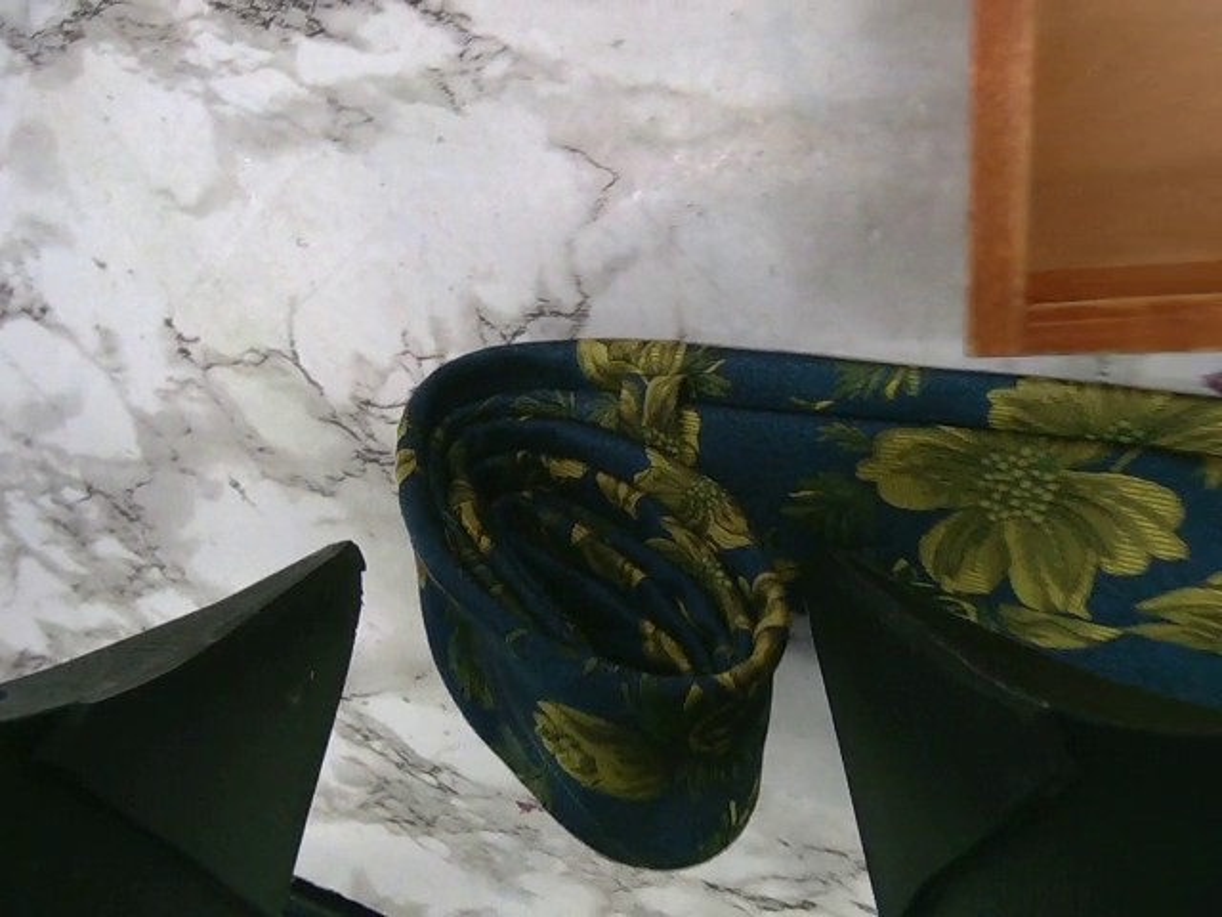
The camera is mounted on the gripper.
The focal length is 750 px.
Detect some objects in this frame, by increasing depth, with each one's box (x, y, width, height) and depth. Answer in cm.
brown wooden box: [968, 0, 254, 355], 12.0 cm
blue floral necktie: [397, 340, 825, 527], 15.5 cm

